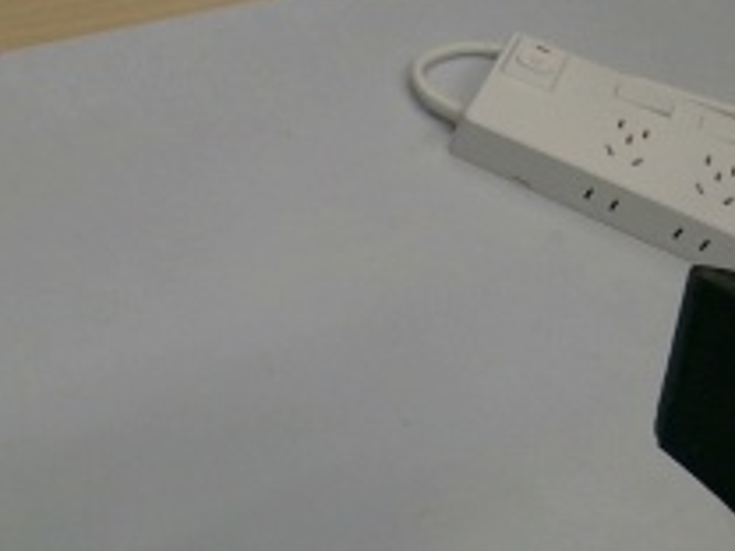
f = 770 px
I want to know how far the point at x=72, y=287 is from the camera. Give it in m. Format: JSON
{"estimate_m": 0.308}
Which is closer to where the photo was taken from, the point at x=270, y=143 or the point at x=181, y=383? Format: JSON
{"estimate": "point at x=181, y=383"}
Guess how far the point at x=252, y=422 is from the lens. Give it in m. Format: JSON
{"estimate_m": 0.292}
